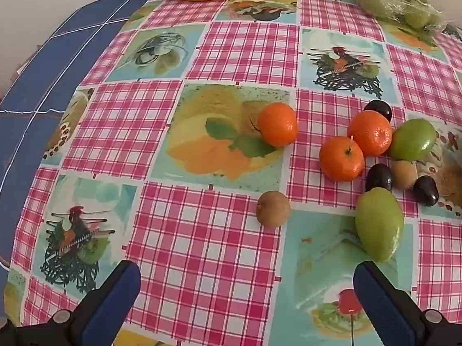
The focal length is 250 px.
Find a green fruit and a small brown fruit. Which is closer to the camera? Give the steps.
Green fruit: at (380, 219), depth ≈ 15.6 cm
Small brown fruit: at (272, 209), depth ≈ 17.6 cm
Comparison: 15.6 < 17.6
Closer to the camera: green fruit
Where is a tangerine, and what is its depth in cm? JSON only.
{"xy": [370, 130], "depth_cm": 18.3}
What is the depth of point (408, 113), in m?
0.225
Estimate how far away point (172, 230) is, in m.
0.196
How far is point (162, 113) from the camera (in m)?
0.243
